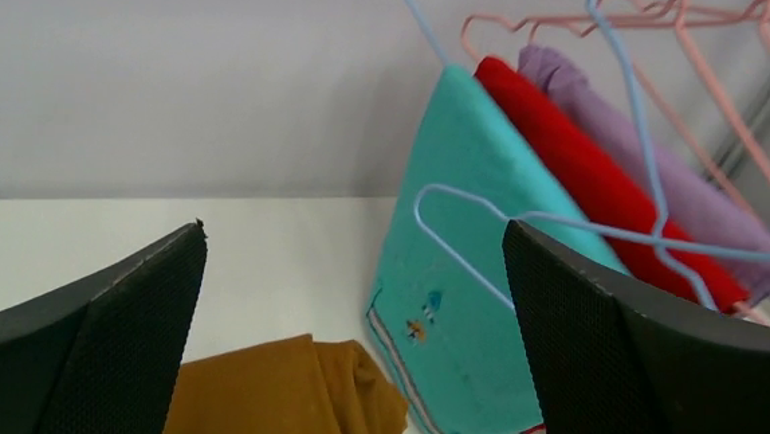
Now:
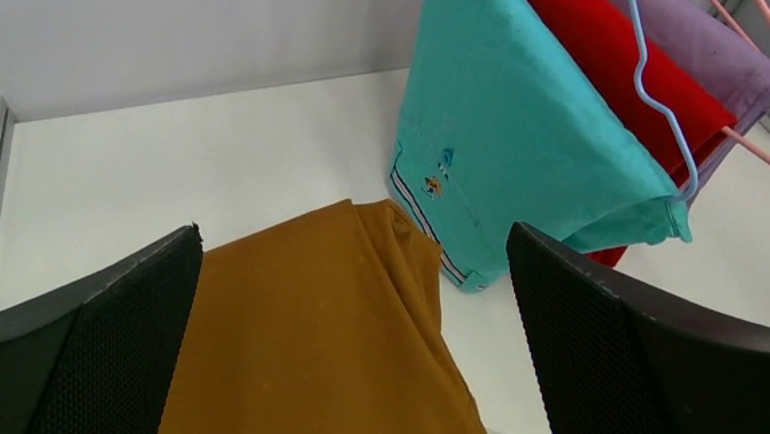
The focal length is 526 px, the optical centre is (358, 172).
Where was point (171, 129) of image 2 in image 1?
[144, 228]
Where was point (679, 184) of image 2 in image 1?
hidden
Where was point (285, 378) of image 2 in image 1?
out of view
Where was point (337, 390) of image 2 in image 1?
out of view
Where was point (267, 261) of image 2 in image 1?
[204, 396]
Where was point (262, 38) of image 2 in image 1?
[255, 149]
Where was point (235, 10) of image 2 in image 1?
[232, 118]
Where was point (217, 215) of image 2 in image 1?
hidden
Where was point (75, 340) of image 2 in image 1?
on the gripper
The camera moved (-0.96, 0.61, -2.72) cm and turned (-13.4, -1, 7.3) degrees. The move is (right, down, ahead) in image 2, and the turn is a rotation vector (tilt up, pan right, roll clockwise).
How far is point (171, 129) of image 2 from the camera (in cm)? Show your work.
Same point in image 1: (144, 228)
Lens distortion: small
Without the rotation = (144, 228) rotated by (13.4, 1, -7.3) degrees = (156, 131)
Shift in x = 156 - 171 = -15 px
Pixels from centre = 156 - 358 = -202 px
Depth = (focal length · move right - pixels from centre · move ahead) / shift = (526 · (-0.96) - (-202) · (-2.72)) / (-15) = (-504.96 - 549.44) / (-15) = -1054.4 / (-15) = 70.3 cm
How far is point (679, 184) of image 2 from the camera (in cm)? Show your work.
Same point in image 1: hidden, so can't triangulate
Depth ≈ 35.5 cm
